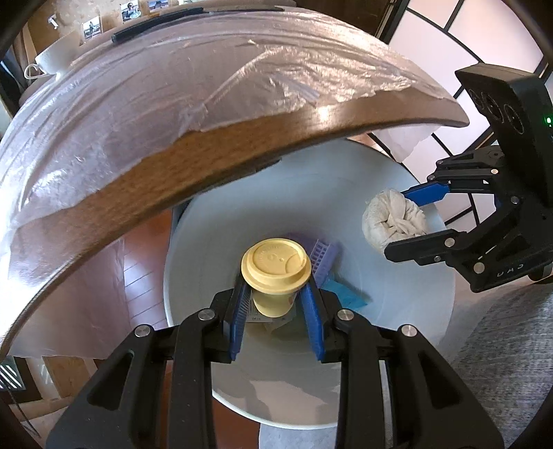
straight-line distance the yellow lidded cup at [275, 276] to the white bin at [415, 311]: 186 mm
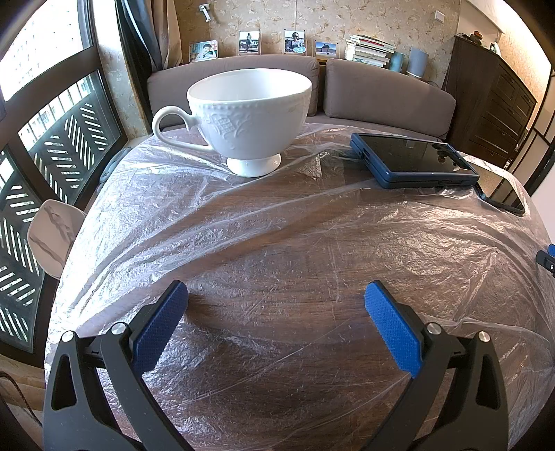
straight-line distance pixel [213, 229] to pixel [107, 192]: 128 mm
